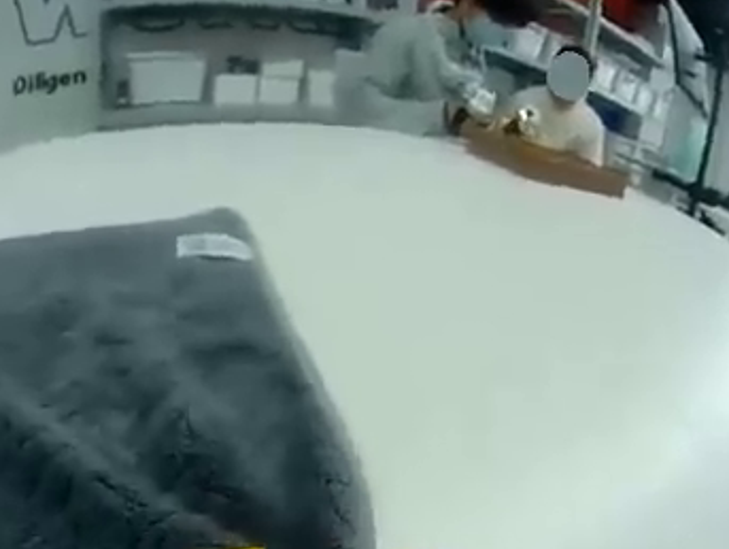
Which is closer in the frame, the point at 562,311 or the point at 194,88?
the point at 562,311

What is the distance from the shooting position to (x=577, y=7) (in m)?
2.599

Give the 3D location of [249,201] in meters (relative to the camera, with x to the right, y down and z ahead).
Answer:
(-0.115, -0.077, 0.445)

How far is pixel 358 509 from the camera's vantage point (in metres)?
0.136

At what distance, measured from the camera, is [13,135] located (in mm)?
1920

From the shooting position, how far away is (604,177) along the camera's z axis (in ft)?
3.031

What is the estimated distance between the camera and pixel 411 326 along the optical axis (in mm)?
265

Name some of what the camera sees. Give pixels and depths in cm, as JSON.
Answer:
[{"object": "towel", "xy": [13, 426], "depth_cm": 13.3}, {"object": "small white label", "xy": [213, 247], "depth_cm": 30.4}]

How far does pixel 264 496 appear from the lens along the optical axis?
0.436ft

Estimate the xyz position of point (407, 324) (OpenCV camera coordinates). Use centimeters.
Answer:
(2.6, 2.9, 26.6)

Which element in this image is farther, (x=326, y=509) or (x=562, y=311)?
(x=562, y=311)

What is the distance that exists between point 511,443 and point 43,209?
1.573 ft

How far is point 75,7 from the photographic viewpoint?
1.810m

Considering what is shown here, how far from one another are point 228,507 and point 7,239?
1.076 ft

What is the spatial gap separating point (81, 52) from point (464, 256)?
2.600m

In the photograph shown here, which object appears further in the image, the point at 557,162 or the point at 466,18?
the point at 466,18

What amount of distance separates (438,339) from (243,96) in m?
2.303

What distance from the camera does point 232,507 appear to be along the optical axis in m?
0.127
